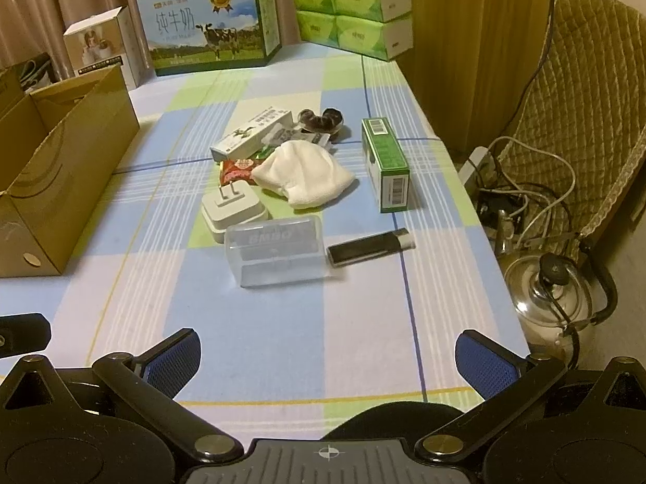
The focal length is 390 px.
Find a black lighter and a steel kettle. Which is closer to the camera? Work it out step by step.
Black lighter: at (371, 247), depth ≈ 37.6 cm
Steel kettle: at (551, 301), depth ≈ 47.8 cm
Depths: 37.6 < 47.8
Answer: black lighter
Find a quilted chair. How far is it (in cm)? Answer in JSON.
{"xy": [606, 114], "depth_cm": 59.6}
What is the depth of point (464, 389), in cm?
27.4
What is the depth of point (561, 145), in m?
0.759
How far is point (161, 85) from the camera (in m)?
0.751
